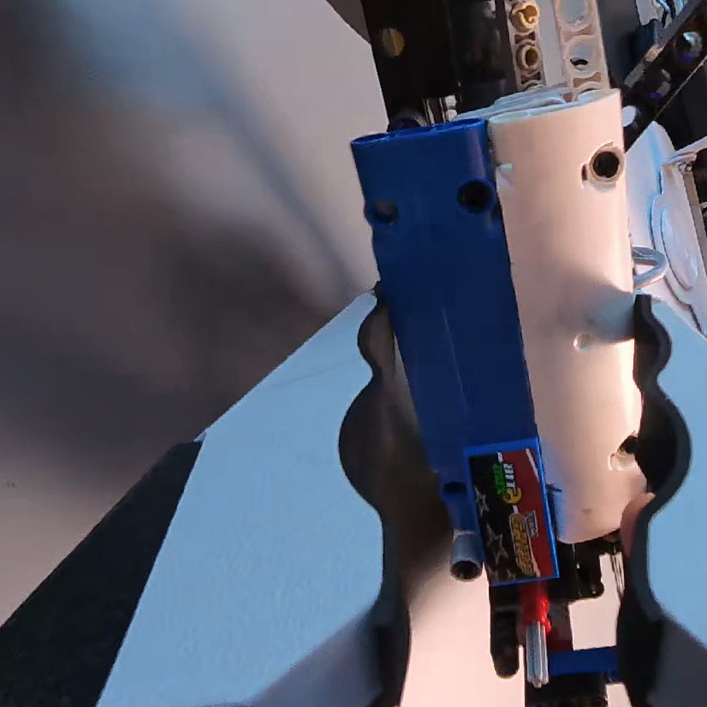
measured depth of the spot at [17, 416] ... 16.0 centimetres
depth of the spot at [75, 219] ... 17.8 centimetres
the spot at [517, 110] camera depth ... 11.7 centimetres
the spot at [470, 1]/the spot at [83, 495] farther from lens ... The spot at [83, 495]
